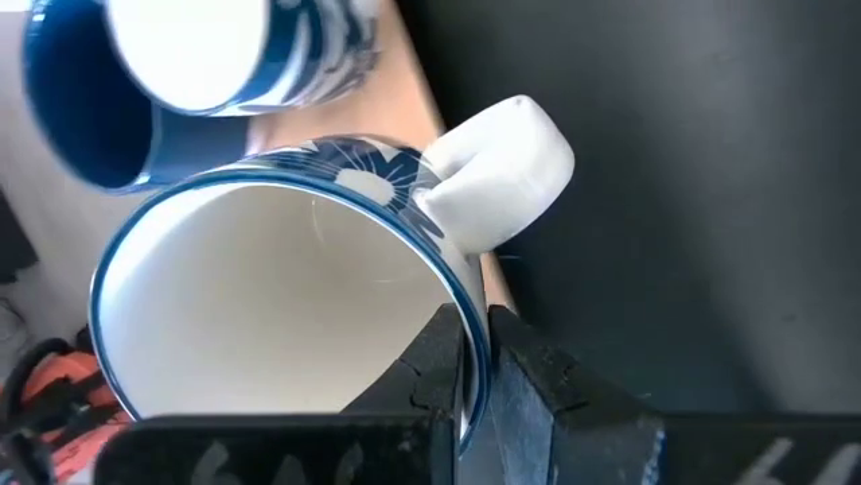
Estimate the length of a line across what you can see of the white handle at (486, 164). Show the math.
Real size: about 3.3 cm
Endpoints: (458, 127), (530, 223)
Size in pixels = sqrt((530 - 458)^2 + (223 - 127)^2) = 120 px
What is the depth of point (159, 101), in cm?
17.8
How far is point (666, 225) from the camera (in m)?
0.26
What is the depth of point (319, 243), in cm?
14.0
